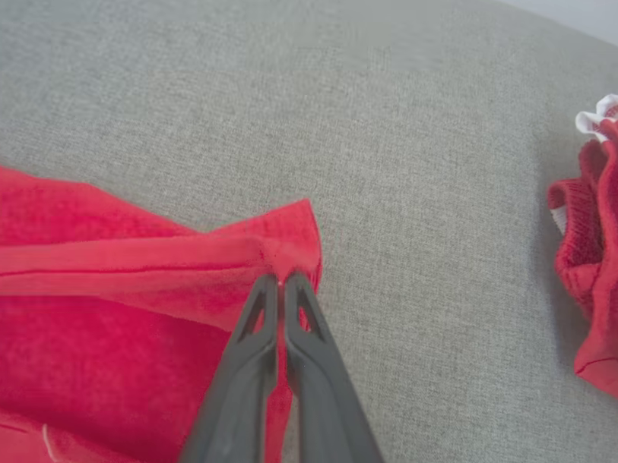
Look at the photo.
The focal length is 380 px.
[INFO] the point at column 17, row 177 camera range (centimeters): 15.8
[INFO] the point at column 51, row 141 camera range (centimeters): 17.3
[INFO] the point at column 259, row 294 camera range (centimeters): 9.1
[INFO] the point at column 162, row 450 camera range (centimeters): 12.8
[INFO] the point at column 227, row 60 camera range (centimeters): 21.6
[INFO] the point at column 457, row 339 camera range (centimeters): 17.4
